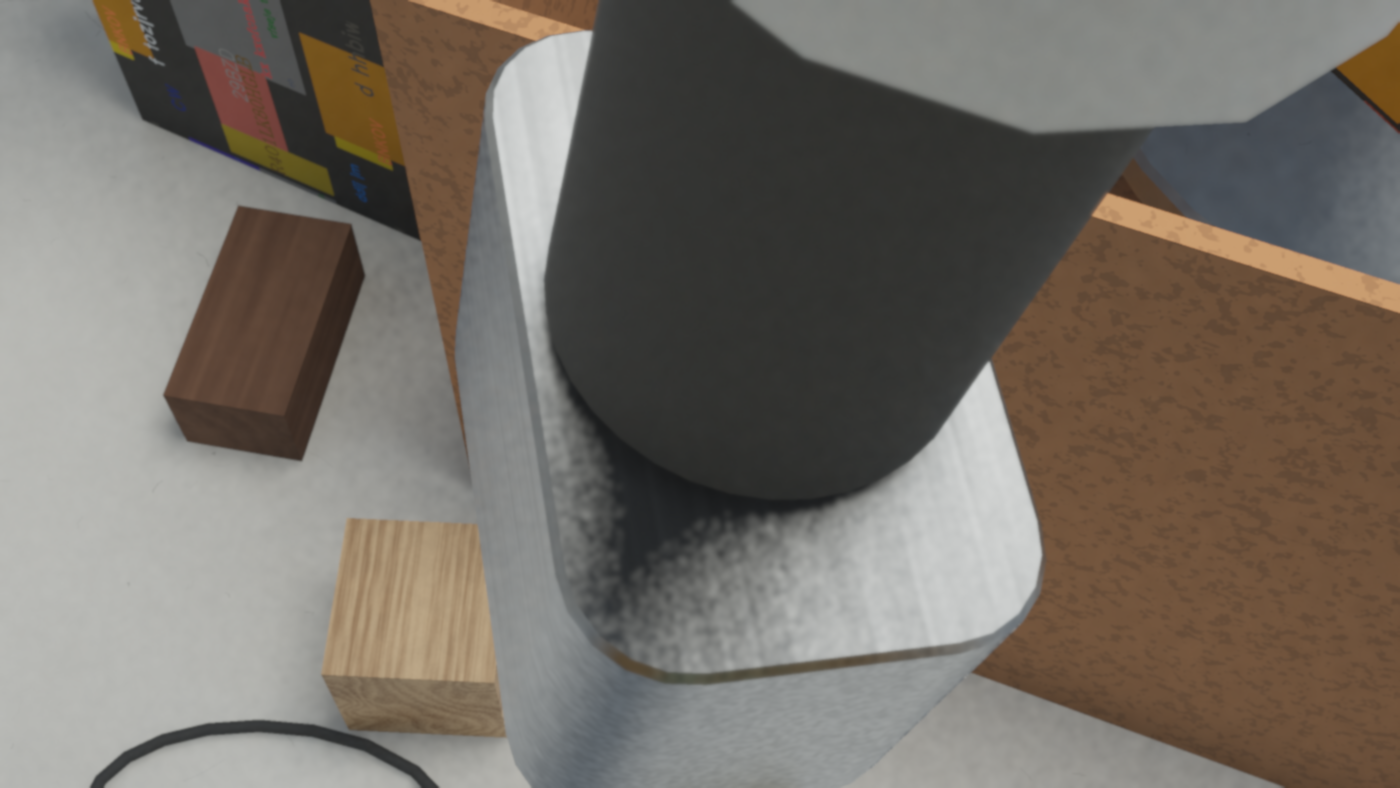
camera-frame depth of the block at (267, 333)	19.9 inches
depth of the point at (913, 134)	4.7 inches
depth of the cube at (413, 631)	17.3 inches
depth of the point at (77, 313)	21.3 inches
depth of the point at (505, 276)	7.3 inches
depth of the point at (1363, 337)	11.7 inches
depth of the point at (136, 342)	21.1 inches
